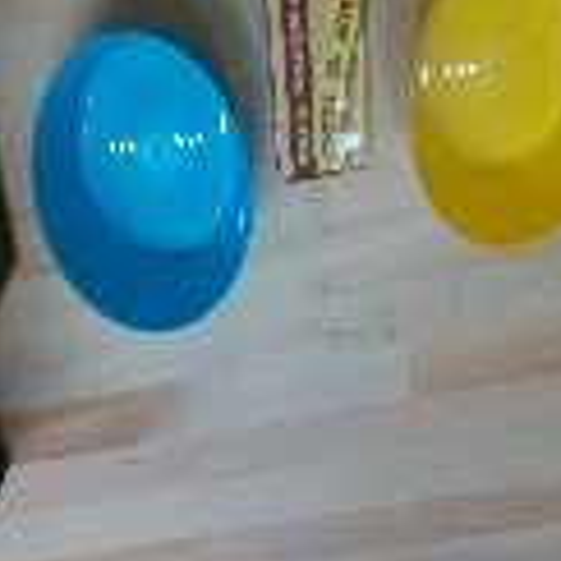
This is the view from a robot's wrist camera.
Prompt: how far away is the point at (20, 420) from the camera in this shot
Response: 40.4 cm or so.

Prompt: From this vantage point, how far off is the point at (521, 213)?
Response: 32.6 cm, roughly.

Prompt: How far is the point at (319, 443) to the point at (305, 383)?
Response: Close to 4.2 cm.

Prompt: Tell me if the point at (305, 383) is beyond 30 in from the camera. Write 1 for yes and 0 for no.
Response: 0

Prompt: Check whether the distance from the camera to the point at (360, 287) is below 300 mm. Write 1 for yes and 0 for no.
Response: 0

